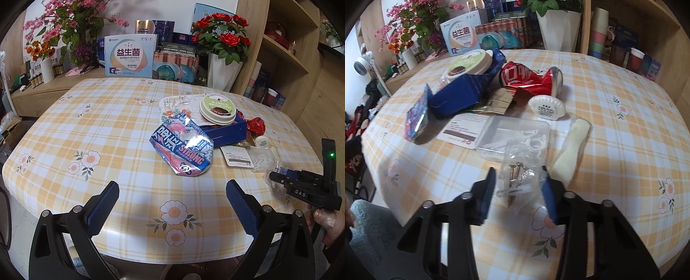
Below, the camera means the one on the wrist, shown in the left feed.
How far back from the lens is the blue box at [228, 131]? roughly 24.1 cm
Find the depth of the checked tablecloth at [108, 133]. roughly 26.3 cm
Give me the depth of the surface at [223, 38]. roughly 35.7 cm
Say the depth of the yogurt lid at [218, 110]. roughly 26.1 cm
how far away is the surface at [252, 209] from the camera in this shot roughly 6.5 cm
